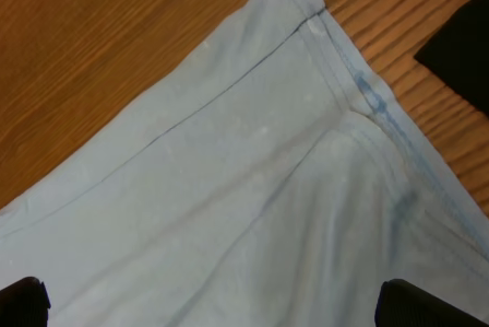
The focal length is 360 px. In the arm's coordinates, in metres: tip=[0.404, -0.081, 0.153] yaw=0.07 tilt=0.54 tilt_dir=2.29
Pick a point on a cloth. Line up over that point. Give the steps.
Cloth: at (262, 195)
Where the gripper would land: (291, 217)
Offset right in the image ~ -0.021 m
Offset up in the image ~ 0.015 m
Image right, in the arm's axes = (cos(yaw), sin(yaw)) = (cos(0.07), sin(0.07)) = (0.998, 0.070)
Image up, in the arm's axes = (-sin(yaw), cos(yaw)) = (-0.070, 0.998)
Move = offset right * image right + offset up * image up = -0.021 * (0.998, 0.070) + 0.015 * (-0.070, 0.998) = (-0.022, 0.013) m
Goal = tip + move = (0.404, -0.081) + (-0.022, 0.013) = (0.382, -0.068) m
Length of the move = sqrt((-0.022)**2 + 0.013**2) = 0.026 m
Lined up before the move (within 0.02 m)? 0.026 >= 0.02, so no
